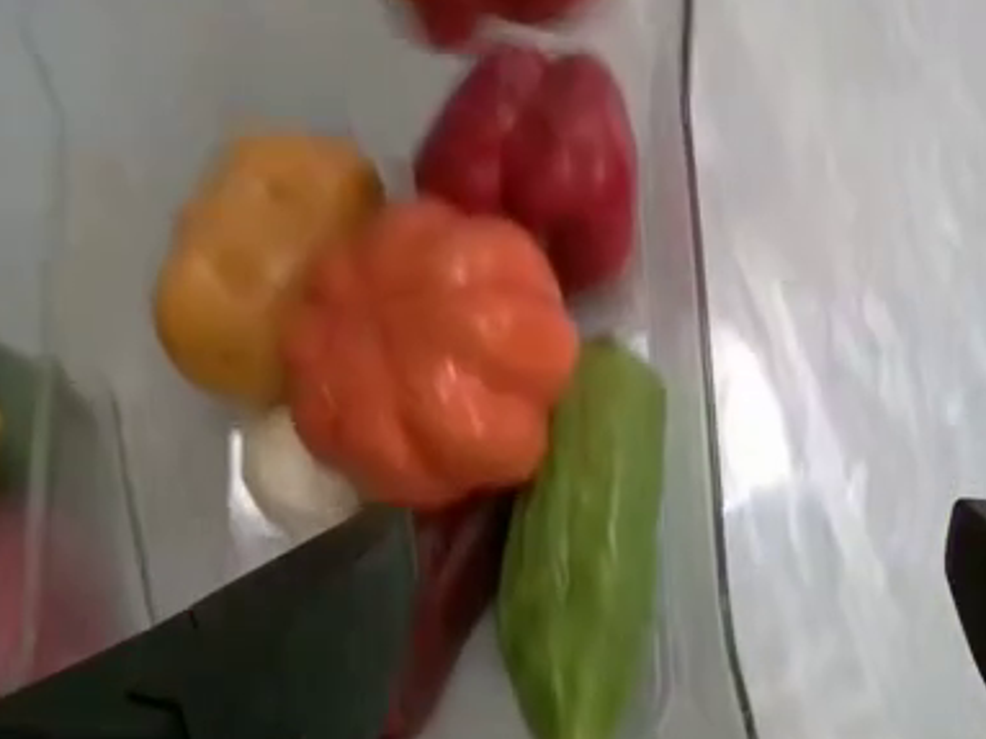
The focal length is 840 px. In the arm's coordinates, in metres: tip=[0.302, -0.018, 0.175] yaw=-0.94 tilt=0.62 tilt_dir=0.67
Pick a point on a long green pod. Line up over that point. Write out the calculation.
Long green pod: pixel (583, 552)
Spot straight below the gripper: (649, 587)
Error right in the picture ≈ -0.020 m
Error up in the picture ≈ 0.010 m
Picture right, in the arm's axes = (cos(yaw), sin(yaw)) = (cos(-0.94), sin(-0.94)) = (0.590, -0.808)
Picture up, in the arm's axes = (-sin(yaw), cos(yaw)) = (0.808, 0.590)
Move = error right · picture right + error up · picture up = -0.020 · (0.590, -0.808) + 0.010 · (0.808, 0.590) = (-0.004, 0.022) m
New position = tip + move = (0.302, -0.018) + (-0.004, 0.022) = (0.298, 0.004) m
Distance to move = √((-0.004)² + 0.022²) = 0.022 m
Lined up to begin with (within 0.02 m)? 0.022 ≥ 0.02, so no
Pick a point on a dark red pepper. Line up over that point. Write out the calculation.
Dark red pepper: pixel (534, 155)
Spot straight below the gripper: (649, 587)
Error right in the picture ≈ -0.034 m
Error up in the picture ≈ 0.123 m
Picture right, in the arm's axes = (cos(yaw), sin(yaw)) = (cos(-0.94), sin(-0.94)) = (0.590, -0.808)
Picture up, in the arm's axes = (-sin(yaw), cos(yaw)) = (0.808, 0.590)
Move = error right · picture right + error up · picture up = -0.034 · (0.590, -0.808) + 0.123 · (0.808, 0.590) = (0.079, 0.100) m
New position = tip + move = (0.302, -0.018) + (0.079, 0.100) = (0.381, 0.082) m
Distance to move = √(0.079² + 0.100²) = 0.127 m
Lined up to begin with (within 0.02 m)? 0.127 ≥ 0.02, so no
